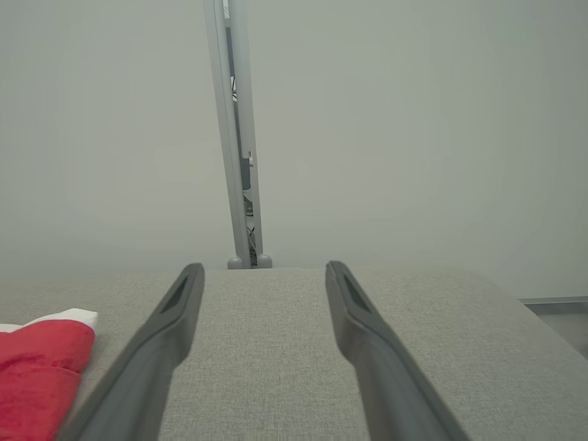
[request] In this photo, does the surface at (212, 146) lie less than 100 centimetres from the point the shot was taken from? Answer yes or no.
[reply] yes
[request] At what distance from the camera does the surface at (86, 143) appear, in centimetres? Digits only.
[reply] 64.6
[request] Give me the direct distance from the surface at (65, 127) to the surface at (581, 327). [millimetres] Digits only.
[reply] 1373
